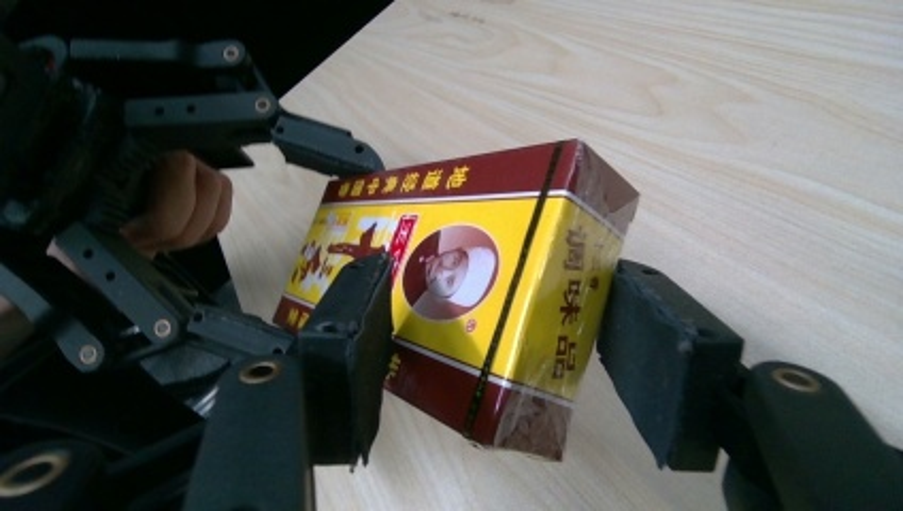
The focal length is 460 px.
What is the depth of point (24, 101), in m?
0.136
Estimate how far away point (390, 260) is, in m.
0.112
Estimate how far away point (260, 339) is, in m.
0.141
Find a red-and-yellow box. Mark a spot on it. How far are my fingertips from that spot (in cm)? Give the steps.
Where the fingertips would meet: pixel (487, 282), depth: about 11.2 cm
Red-and-yellow box: pixel (499, 224), depth: about 8.2 cm
Ahead = object depth - fingertip depth = 8.2 - 11.2 = -3.0 cm
Right of the fingertips: about 0.0 cm
Down from the fingertips: about -1.2 cm
Straight-line distance = sqrt(ahead^2 + right^2 + down^2) = sqrt((-3.0)^2 + 0.0^2 + (-1.2)^2) = 3.2 cm
